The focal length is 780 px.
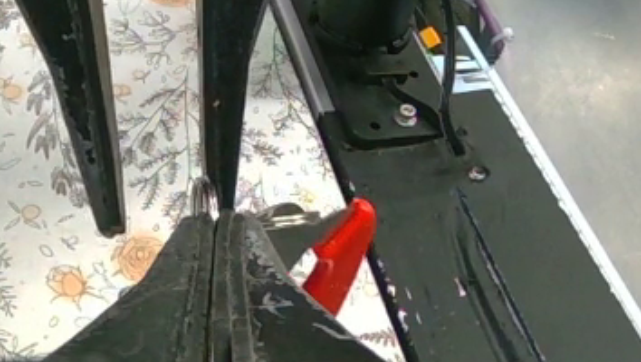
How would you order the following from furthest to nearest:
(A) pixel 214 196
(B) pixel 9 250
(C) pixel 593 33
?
(C) pixel 593 33 → (B) pixel 9 250 → (A) pixel 214 196

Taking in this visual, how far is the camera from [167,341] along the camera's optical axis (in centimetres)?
8.4

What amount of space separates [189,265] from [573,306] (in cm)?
34.2

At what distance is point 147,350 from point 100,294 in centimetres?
30.3

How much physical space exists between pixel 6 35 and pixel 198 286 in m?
0.42

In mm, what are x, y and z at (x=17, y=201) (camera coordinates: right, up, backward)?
(-158, -11, -390)

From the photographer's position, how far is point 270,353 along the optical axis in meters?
0.08

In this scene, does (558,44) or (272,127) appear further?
(558,44)

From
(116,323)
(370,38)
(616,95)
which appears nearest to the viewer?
(116,323)

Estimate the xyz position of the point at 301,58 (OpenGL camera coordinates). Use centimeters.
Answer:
(-1.4, 7.8, -49.6)

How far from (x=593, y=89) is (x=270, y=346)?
0.49 meters

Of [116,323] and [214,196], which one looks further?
[214,196]

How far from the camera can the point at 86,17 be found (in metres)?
0.13

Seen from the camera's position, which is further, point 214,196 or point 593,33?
point 593,33

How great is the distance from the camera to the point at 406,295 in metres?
0.40

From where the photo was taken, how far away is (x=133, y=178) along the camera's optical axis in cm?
41.6

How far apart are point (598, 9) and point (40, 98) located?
40.9cm

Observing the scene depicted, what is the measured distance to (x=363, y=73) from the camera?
48.7cm

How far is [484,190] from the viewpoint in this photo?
0.45 metres

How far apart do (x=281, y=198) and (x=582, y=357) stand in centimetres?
16.9

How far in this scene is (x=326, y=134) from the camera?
46.3 cm

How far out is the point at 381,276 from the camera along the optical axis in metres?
0.41

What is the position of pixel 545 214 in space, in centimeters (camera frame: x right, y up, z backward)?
(12.4, -1.8, -45.3)
